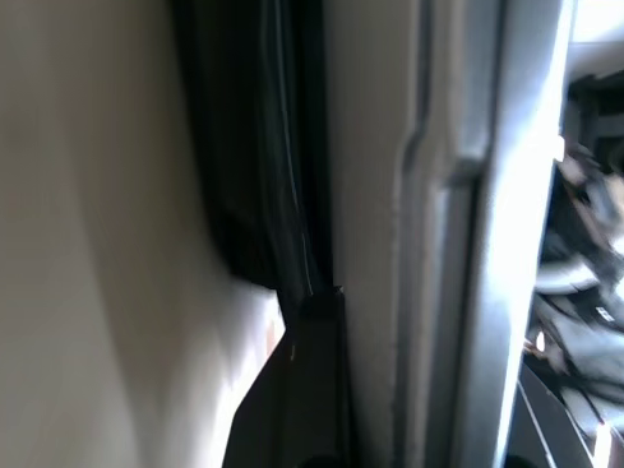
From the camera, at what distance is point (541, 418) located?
0.213 ft

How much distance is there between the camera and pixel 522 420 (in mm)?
64

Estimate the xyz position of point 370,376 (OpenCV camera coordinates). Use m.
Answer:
(0.007, 0.017, 0.059)

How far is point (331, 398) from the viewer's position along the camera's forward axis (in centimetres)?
6.4

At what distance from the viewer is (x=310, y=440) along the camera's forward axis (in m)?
0.06

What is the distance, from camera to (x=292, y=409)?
0.06 metres

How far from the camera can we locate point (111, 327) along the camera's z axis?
0.323ft

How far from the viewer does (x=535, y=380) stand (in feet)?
0.23

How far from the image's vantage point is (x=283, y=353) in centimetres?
7.3

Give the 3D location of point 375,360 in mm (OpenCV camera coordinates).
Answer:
(7, 15, 58)

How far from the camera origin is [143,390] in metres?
0.10
